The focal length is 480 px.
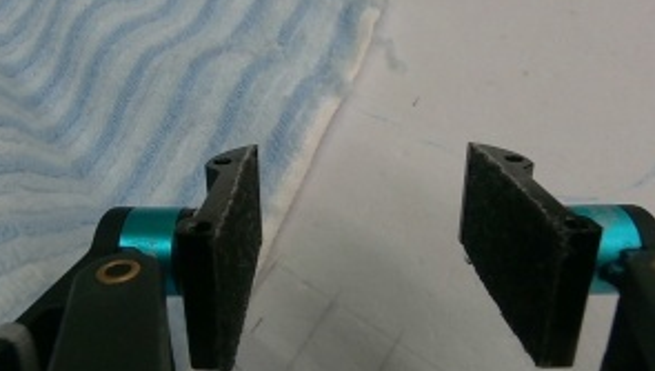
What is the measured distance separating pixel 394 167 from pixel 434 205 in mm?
17

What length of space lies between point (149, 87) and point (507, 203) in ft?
0.447

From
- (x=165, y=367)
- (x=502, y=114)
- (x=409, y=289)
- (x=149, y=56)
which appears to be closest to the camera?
(x=165, y=367)

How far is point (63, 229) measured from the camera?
0.143 meters

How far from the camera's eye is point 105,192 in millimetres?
149

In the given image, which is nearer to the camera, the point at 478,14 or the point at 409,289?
the point at 409,289

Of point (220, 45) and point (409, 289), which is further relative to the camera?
point (220, 45)

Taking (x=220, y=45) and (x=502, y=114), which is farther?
(x=220, y=45)

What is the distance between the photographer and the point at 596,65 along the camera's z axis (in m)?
0.169

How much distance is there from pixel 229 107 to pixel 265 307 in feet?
0.235

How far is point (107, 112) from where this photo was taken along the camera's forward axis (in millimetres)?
167

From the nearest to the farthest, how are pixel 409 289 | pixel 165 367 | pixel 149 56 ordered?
pixel 165 367 → pixel 409 289 → pixel 149 56

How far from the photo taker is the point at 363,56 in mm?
176

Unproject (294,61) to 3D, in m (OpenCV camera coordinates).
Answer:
(-0.012, -0.046, 0.176)

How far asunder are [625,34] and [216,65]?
15.0 centimetres

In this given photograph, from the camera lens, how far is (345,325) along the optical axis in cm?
12.8

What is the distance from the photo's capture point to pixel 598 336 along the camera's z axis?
12.3 cm

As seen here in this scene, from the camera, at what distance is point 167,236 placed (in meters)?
0.076

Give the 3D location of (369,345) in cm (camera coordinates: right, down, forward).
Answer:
(1.1, 4.1, 12.5)

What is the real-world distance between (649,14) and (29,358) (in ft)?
0.707

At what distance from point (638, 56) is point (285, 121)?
0.412 feet

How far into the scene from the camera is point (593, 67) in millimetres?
168

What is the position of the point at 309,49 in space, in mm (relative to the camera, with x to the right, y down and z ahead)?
(-7, -51, 179)
